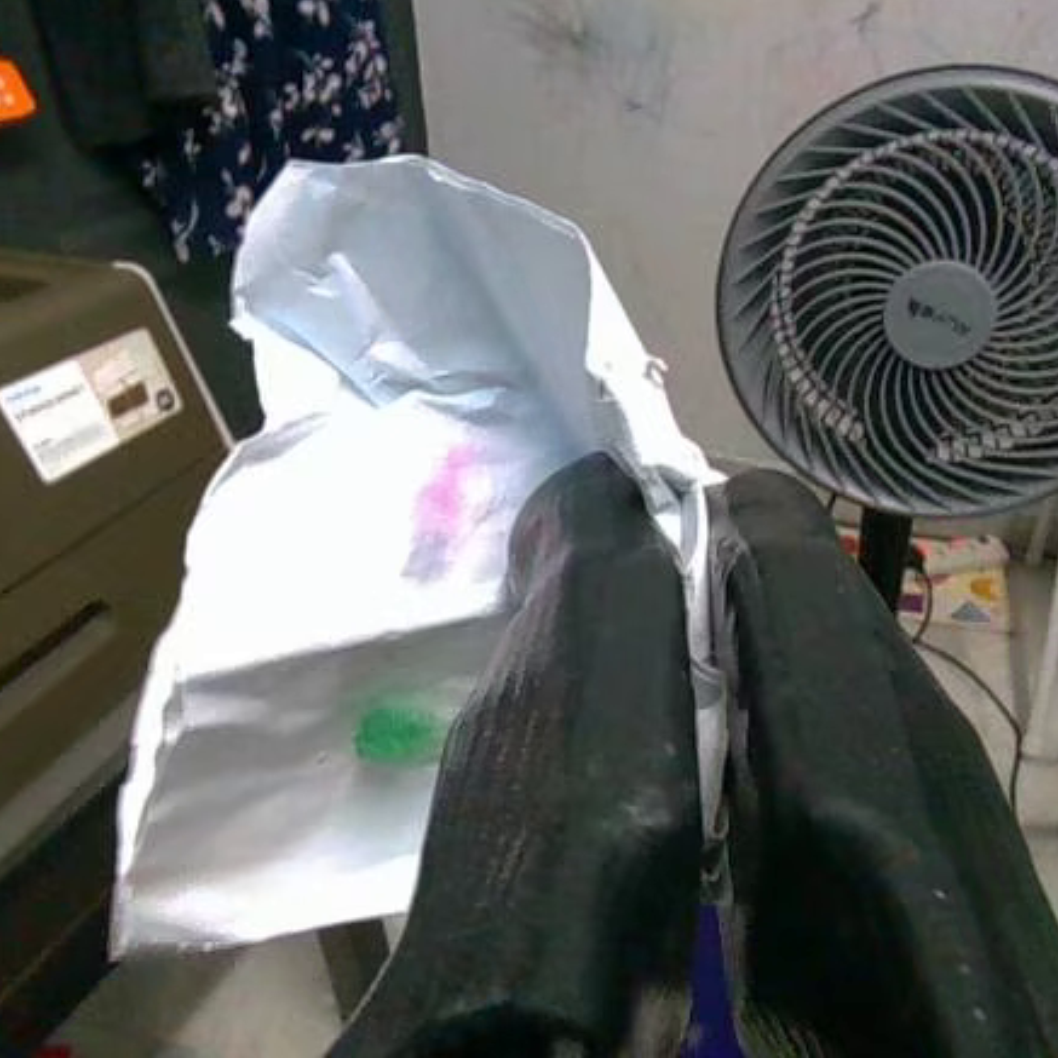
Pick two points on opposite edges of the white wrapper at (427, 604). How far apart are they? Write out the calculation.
Physical span ~ 8.0 cm
Edges: (357, 919), (518, 198)
Span in the image = sqrt((518 - 357)**2 + (919 - 198)**2) = 739 px
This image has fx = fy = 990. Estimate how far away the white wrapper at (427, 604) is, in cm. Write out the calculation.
Distance = focal length * physical span / span in the image = 990 * 8.0 / 739 = 10.7 cm
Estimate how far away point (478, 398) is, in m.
0.13
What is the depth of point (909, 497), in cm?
60.5
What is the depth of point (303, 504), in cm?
12.0
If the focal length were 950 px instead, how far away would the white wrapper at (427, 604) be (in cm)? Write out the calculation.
Distance = focal length * physical span / span in the image = 950 * 8.0 / 739 = 10.3 cm
